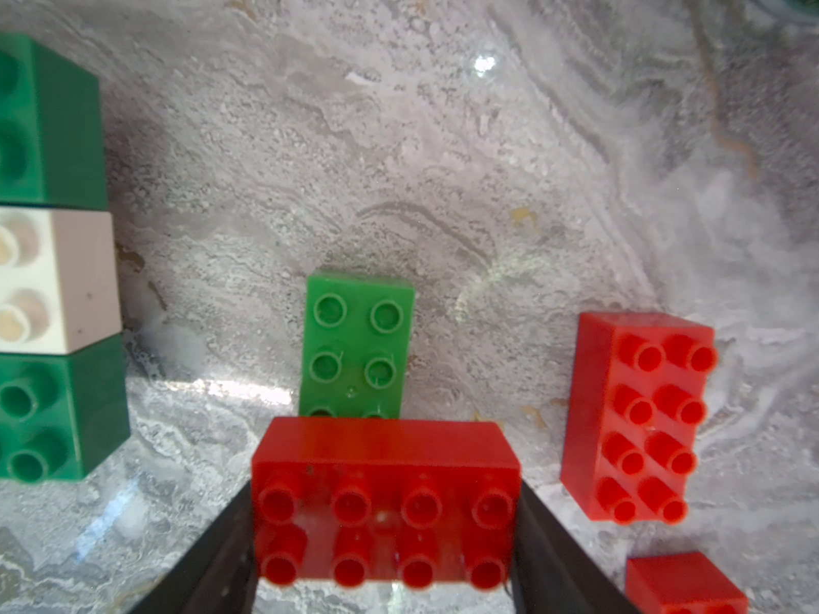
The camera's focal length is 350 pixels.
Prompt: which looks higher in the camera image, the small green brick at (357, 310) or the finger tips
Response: The small green brick at (357, 310).

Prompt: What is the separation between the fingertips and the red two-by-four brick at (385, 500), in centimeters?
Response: 1.9

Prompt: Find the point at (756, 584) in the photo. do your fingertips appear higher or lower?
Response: Higher.

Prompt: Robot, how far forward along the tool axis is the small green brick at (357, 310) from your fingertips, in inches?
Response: 1.0

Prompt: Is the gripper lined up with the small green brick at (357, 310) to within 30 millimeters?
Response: Nope.

